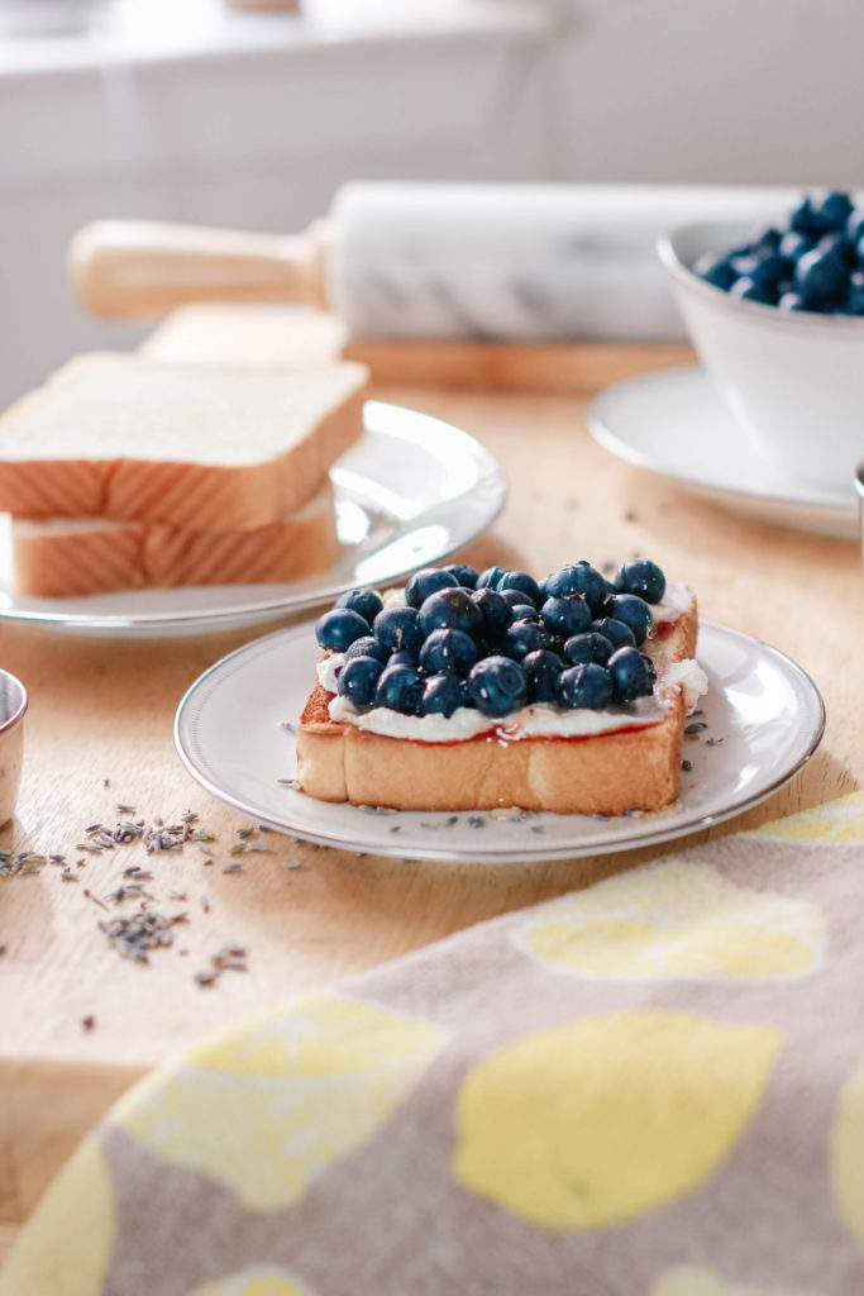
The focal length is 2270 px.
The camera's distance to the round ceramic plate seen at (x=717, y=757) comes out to 63.8 cm.
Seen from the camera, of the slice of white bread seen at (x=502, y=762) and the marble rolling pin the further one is the marble rolling pin.
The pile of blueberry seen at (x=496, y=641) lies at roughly 62.8 cm from the camera.
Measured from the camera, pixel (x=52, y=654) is 77.4 cm away.
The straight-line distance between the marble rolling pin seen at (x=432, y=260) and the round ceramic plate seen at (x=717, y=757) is 50.4 cm.
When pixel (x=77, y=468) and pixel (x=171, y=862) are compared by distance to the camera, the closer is pixel (x=171, y=862).
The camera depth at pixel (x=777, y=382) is 84.8 cm.
